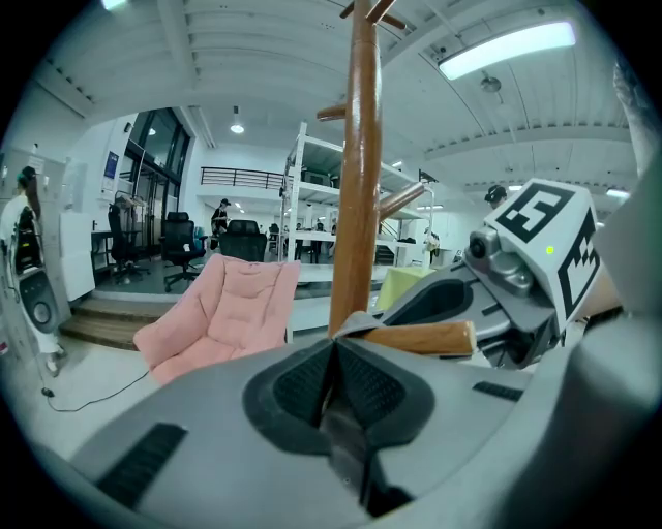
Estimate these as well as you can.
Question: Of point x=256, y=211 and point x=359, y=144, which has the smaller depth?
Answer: Point x=359, y=144

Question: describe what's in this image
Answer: A wrist or gripper camera view of a wooden stand with pegs close to the gripper jaws, with a padded armchair, white shelving, office chairs and a few people in a large indoor workspace behind it.

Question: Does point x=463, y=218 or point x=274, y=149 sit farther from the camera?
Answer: Point x=274, y=149

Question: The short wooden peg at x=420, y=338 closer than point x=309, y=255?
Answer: Yes

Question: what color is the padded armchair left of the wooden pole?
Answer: It's pink.

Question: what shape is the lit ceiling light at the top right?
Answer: long narrow rectangle

